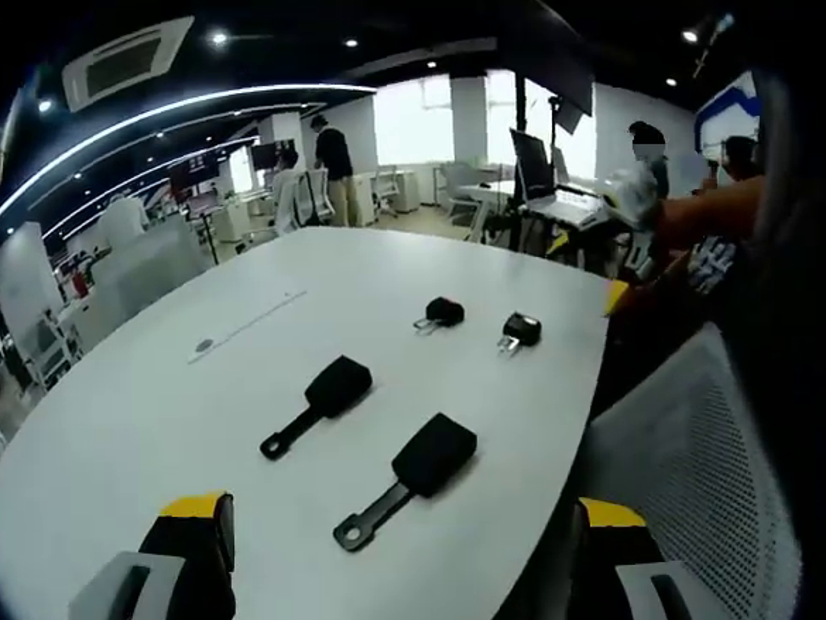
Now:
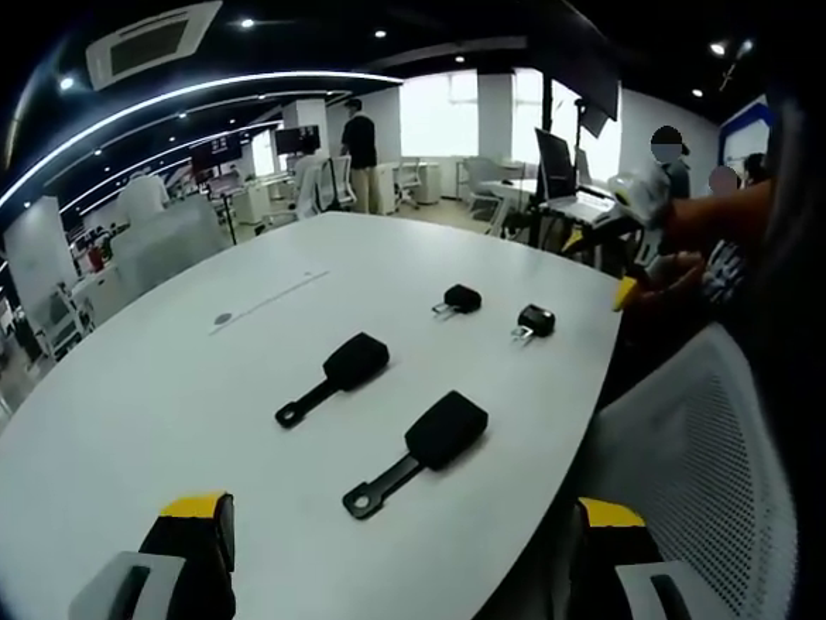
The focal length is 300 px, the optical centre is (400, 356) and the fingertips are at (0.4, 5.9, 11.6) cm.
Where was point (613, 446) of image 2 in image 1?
[609, 452]
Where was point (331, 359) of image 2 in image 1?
[312, 386]
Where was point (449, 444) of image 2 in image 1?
[439, 469]
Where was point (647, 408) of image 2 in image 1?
[641, 416]
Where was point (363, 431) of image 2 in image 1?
[349, 458]
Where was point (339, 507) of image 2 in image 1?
[330, 540]
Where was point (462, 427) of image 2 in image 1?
[451, 451]
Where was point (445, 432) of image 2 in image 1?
[434, 457]
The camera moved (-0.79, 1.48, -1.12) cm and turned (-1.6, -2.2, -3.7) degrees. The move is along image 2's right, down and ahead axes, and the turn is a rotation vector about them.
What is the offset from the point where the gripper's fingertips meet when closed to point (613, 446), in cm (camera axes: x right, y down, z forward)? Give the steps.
Same point in image 1: (609, 452)
Lens distortion: too large to triangulate
Depth by eye: about 23.9 cm
Right of the camera: about 21.7 cm
Down from the camera: about 9.2 cm
From the fingertips = (right, down, depth) - fingertips = (21.7, 9.2, 23.9) - (0.4, 5.9, 11.6) = (21.3, 3.3, 12.3) cm
Between the fingers? no
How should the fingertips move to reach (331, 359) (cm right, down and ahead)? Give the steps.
Same point in image 1: (312, 386)
Lens distortion: small
Without the rotation = (312, 386) rotated by (1.6, 2.2, 3.7) degrees = (323, 372)
Disparity in y = 372 - 359 = 13 px
Pixels from centre = 372 - 356 = 16 px
Depth = (focal length * move down - pixels from centre * move ahead) / disparity = (300 * 1.48 - 16 * (-1.12)) / 13 = (444 - (-17.92)) / 13 = 461.92 / 13 = 35.5 cm
Right of the camera: about -8.4 cm
Down from the camera: about 0.4 cm
From the fingertips = (right, down, depth) - fingertips = (-8.4, 0.4, 35.5) - (0.4, 5.9, 11.6) = (-8.8, -5.5, 23.9) cm
Between the fingers? no
